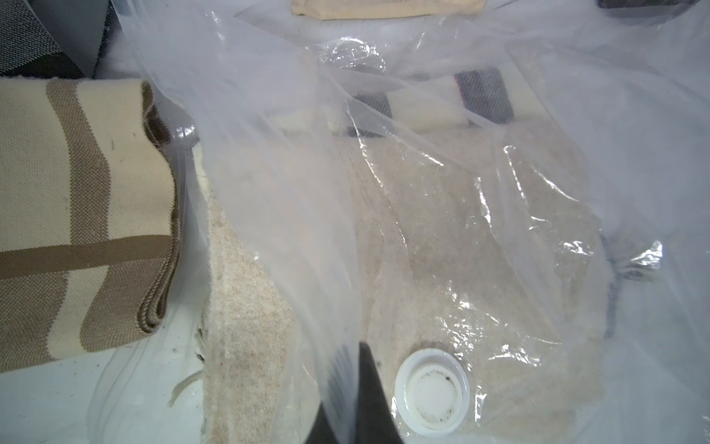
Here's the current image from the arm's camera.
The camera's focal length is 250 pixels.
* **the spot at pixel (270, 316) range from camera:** 18.2 cm
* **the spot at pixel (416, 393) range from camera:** 19.5 cm
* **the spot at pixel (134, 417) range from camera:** 24.0 cm
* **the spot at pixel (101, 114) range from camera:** 21.8 cm
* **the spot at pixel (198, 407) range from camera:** 24.0 cm
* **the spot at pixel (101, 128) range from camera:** 21.7 cm
